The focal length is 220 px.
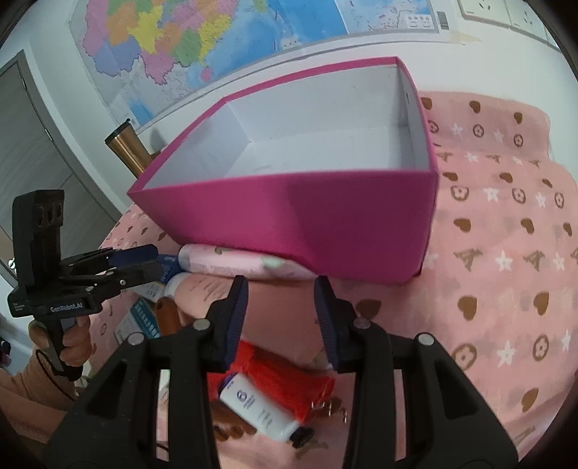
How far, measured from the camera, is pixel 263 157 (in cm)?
34.7

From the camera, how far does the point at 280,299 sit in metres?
0.150

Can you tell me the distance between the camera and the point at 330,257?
0.486 ft

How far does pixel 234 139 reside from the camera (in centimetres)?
37.1

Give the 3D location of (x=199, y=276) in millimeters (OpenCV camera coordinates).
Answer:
(-76, 47, 197)

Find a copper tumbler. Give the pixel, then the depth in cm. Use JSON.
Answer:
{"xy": [126, 148], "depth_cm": 42.9}

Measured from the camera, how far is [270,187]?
11.2 cm

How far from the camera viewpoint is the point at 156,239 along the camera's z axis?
1.078ft

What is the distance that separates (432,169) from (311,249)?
9.6 centimetres

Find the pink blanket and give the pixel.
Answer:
[505, 252]

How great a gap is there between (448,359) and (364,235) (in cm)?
7.8

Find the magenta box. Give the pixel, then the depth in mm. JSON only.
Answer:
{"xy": [325, 223], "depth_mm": 119}

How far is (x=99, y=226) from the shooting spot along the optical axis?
1.110m

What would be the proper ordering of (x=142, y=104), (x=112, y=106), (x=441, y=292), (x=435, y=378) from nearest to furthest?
(x=435, y=378)
(x=441, y=292)
(x=142, y=104)
(x=112, y=106)

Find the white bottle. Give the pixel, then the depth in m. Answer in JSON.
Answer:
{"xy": [252, 400], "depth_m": 0.111}

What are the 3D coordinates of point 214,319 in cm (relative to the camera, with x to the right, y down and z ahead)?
(-2.6, 3.7, 8.1)

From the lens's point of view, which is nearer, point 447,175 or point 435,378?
point 435,378

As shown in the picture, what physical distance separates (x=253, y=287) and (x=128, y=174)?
41.31 inches

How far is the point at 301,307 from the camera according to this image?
14.1 centimetres

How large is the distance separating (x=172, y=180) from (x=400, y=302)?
0.297 metres
